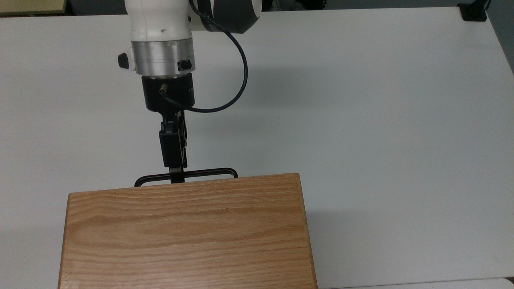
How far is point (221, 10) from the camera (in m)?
0.533
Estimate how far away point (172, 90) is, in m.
0.520
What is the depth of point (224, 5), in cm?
52.6
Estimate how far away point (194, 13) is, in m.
0.547
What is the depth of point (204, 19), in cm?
55.4
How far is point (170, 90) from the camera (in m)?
0.519
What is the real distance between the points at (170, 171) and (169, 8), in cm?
23.7
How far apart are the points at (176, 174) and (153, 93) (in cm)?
12.9
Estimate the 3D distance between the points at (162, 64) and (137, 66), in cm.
4.4
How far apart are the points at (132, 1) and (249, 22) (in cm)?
17.4
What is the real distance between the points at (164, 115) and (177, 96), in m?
0.034
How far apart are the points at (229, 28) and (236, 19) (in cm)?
3.1
